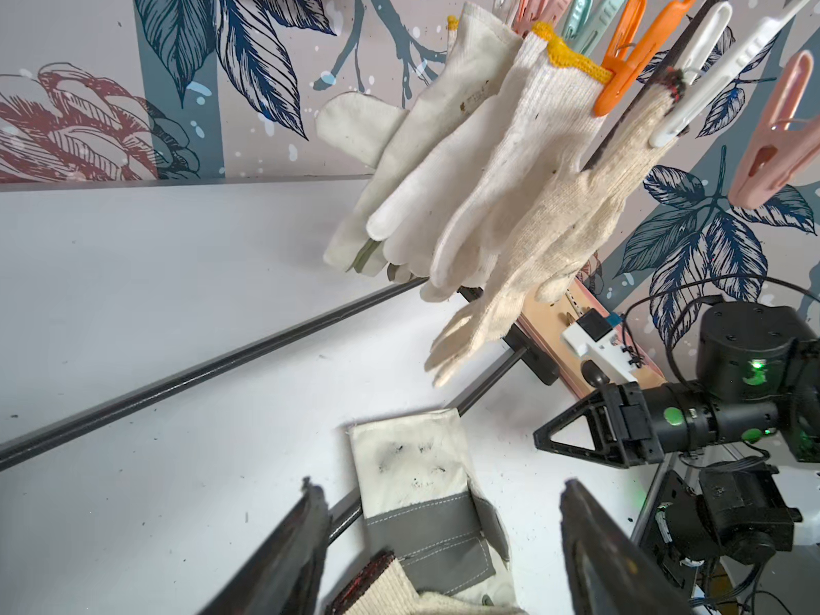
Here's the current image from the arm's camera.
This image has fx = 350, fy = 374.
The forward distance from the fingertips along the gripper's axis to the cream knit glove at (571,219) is 5.5 inches.
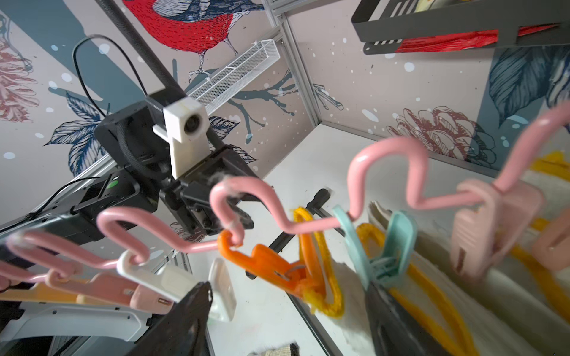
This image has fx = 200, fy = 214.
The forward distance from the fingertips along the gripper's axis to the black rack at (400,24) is 10.7 inches.
